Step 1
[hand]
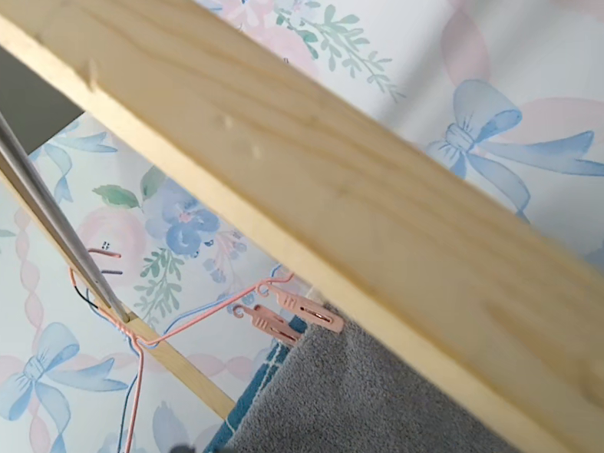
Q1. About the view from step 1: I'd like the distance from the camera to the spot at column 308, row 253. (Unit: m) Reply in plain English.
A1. The spot at column 308, row 253 sits 0.073 m from the camera.

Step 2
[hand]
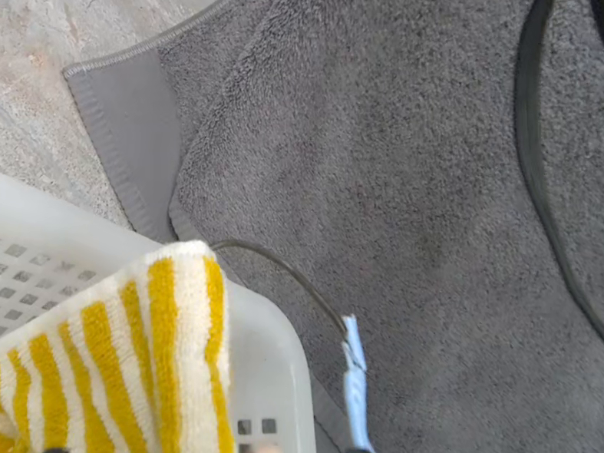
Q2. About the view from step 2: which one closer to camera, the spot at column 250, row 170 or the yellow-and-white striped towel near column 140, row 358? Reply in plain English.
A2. Weighing the spot at column 250, row 170 against the yellow-and-white striped towel near column 140, row 358 for camera distance, the nearer is the yellow-and-white striped towel near column 140, row 358.

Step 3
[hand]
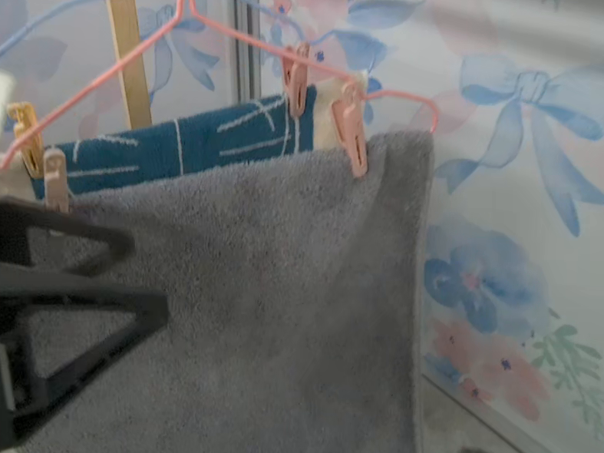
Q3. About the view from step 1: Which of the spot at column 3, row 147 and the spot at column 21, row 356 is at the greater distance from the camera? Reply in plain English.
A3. From the camera's viewpoint, the farther of the spot at column 3, row 147 and the spot at column 21, row 356 is the spot at column 21, row 356.

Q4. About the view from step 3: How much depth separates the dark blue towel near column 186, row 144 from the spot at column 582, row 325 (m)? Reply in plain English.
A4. The range offset of the spot at column 582, row 325 beyond the dark blue towel near column 186, row 144 is 0.175 m.

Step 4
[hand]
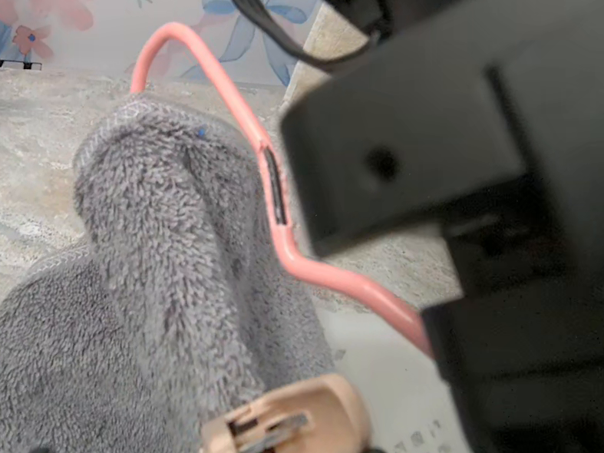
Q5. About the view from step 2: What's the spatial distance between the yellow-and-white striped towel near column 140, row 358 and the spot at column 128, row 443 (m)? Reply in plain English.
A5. The segment joining the yellow-and-white striped towel near column 140, row 358 and the spot at column 128, row 443 has a length of 0.021 m.

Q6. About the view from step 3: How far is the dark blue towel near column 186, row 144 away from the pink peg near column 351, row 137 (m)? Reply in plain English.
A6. The actual distance between the dark blue towel near column 186, row 144 and the pink peg near column 351, row 137 is close to 0.134 m.

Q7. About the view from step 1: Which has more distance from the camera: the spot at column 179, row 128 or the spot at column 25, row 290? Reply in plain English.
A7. Of the two, the spot at column 25, row 290 and the spot at column 179, row 128, the farther is the spot at column 25, row 290.

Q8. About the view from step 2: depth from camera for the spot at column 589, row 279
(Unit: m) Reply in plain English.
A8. From where the picture was taken, the spot at column 589, row 279 is about 0.330 m away.

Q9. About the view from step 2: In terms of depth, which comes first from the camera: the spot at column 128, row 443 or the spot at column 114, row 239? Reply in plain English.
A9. Depth-wise, of the spot at column 128, row 443 and the spot at column 114, row 239, the nearer is the spot at column 128, row 443.

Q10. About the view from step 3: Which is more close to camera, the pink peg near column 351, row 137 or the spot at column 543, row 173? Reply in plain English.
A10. Comparing the pink peg near column 351, row 137 with the spot at column 543, row 173, the nearer to the camera is the pink peg near column 351, row 137.

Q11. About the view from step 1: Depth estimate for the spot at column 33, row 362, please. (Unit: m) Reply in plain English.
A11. In camera coordinates, the spot at column 33, row 362 has a depth of 0.734 m.

